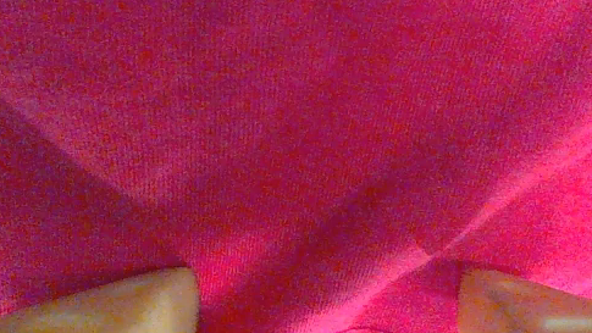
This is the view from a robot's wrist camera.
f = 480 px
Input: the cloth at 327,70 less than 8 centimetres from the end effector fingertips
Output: yes
